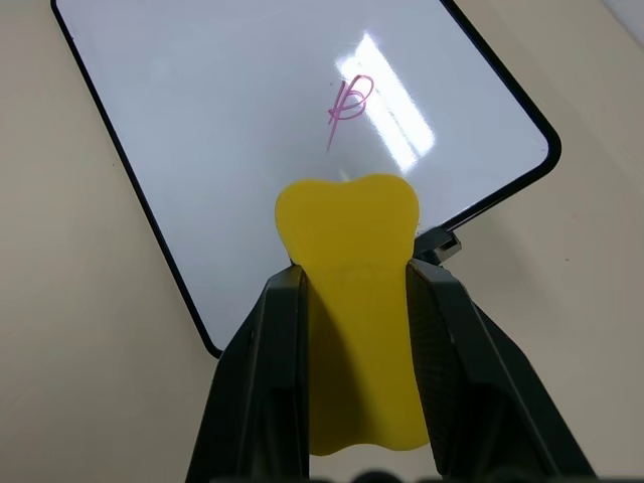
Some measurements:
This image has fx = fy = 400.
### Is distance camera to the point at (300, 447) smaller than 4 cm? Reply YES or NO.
NO

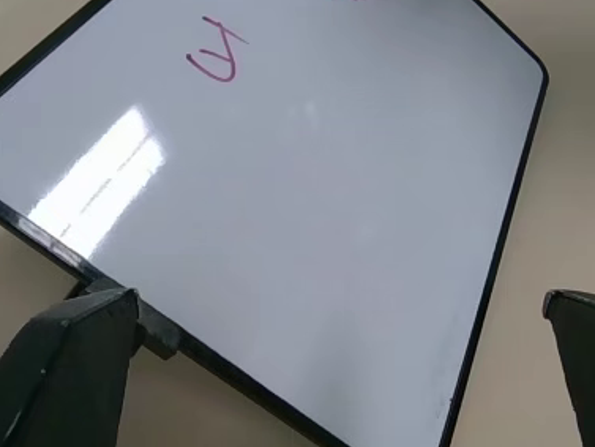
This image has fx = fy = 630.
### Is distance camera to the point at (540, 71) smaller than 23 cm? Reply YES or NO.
NO

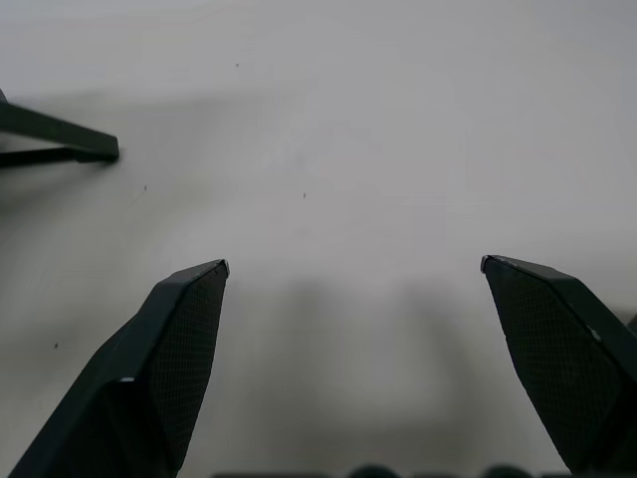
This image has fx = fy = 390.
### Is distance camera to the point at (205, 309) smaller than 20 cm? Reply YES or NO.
YES

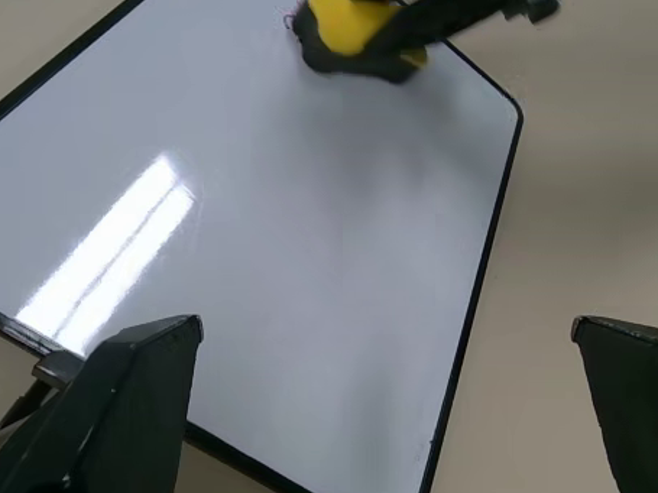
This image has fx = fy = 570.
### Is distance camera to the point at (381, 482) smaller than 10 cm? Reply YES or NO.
NO

